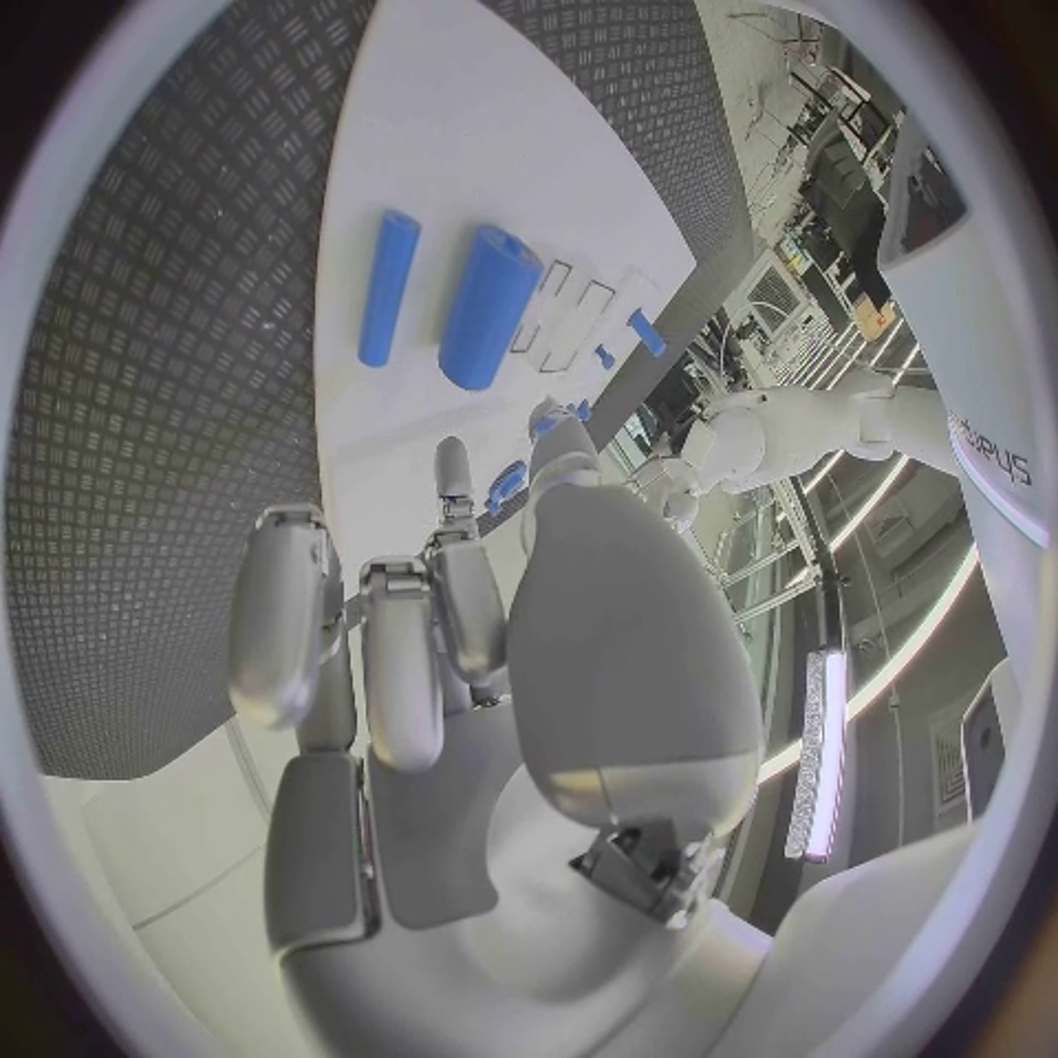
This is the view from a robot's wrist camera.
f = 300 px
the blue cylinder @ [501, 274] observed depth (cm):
10.3
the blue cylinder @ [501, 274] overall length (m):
0.062
